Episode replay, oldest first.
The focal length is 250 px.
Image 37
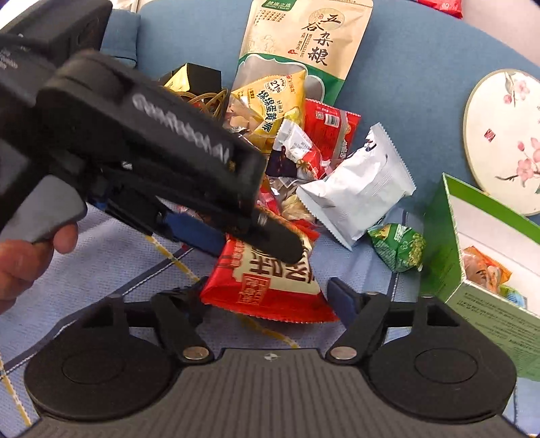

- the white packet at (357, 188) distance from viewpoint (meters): 0.193
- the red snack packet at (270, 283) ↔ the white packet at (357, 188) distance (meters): 0.110
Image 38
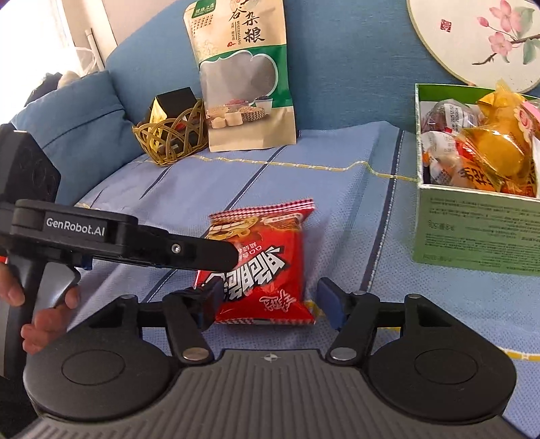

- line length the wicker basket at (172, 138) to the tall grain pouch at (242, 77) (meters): 0.153
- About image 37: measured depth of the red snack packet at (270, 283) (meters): 0.130
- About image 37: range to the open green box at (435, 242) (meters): 0.201
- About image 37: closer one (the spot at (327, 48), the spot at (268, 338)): spot at (268, 338)
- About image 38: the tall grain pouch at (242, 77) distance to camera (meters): 0.302
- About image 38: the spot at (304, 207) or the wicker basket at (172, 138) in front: spot at (304, 207)
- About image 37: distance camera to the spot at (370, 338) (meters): 0.062
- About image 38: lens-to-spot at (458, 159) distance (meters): 0.148
